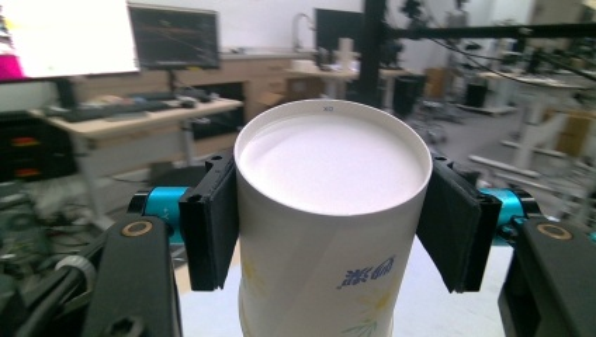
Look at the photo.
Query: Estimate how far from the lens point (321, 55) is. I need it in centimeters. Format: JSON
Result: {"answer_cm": 285.0}
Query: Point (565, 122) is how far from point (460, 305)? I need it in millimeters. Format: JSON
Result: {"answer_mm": 3211}
